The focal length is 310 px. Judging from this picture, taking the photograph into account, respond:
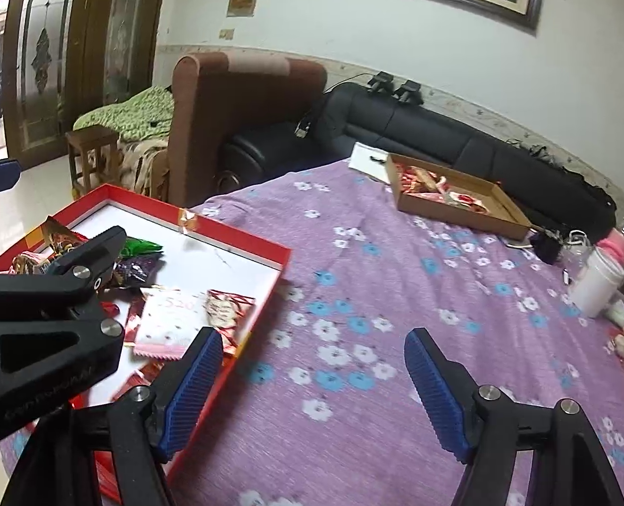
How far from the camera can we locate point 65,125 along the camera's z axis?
1.82 meters

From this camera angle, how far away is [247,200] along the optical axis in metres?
0.42

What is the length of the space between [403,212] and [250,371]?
0.38m

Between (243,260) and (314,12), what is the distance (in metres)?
2.00

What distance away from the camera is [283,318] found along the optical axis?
0.923 ft

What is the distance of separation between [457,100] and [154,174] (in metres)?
1.66

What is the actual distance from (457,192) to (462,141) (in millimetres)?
924

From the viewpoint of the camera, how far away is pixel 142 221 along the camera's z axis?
12.80 inches

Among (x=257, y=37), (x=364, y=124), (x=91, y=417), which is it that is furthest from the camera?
(x=257, y=37)

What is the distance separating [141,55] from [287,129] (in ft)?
6.83

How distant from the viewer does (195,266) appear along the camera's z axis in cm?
29.3

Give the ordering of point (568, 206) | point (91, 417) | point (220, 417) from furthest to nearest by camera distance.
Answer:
point (568, 206)
point (220, 417)
point (91, 417)

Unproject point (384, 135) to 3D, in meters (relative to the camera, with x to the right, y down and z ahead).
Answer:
(0.381, -0.617, 1.506)

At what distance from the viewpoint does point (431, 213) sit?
503mm

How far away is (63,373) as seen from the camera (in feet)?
0.20

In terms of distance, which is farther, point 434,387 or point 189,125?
point 189,125

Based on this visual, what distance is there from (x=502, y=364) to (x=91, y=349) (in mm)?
348

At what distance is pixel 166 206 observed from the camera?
0.32 m

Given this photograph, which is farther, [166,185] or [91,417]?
[166,185]

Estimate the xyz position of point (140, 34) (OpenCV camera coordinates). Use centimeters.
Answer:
(-164.0, -207.3, 202.2)

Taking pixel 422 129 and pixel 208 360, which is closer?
pixel 208 360

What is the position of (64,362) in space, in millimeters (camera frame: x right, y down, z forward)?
(-71, 32, 63)

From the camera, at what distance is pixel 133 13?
5.977 feet
